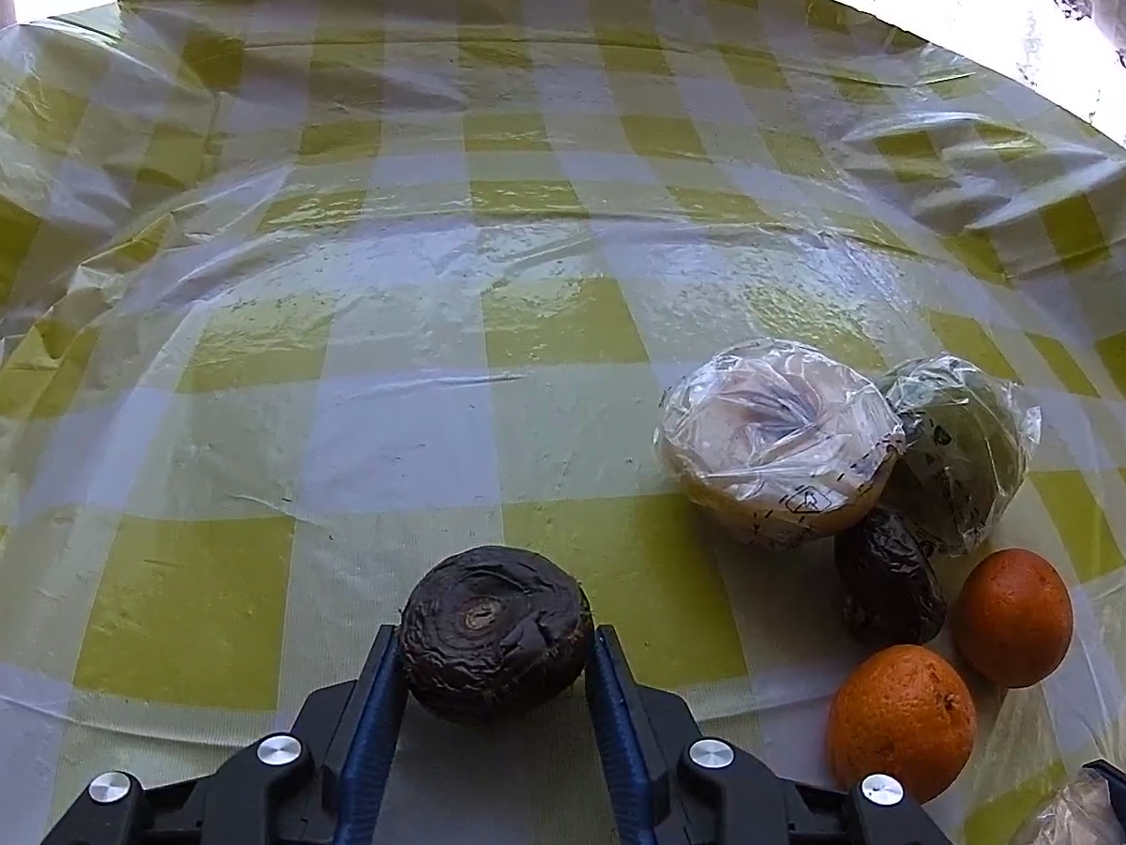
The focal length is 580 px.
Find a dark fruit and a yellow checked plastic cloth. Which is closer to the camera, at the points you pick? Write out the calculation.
Dark fruit: pixel (497, 630), depth ≈ 10.6 cm
Yellow checked plastic cloth: pixel (211, 304), depth ≈ 21.6 cm
Comparison: 10.6 < 21.6
Closer: dark fruit
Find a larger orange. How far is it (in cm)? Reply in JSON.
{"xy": [904, 715], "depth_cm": 9.2}
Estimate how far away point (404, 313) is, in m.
0.208
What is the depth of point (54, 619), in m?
0.122
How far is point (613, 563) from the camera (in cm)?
14.7
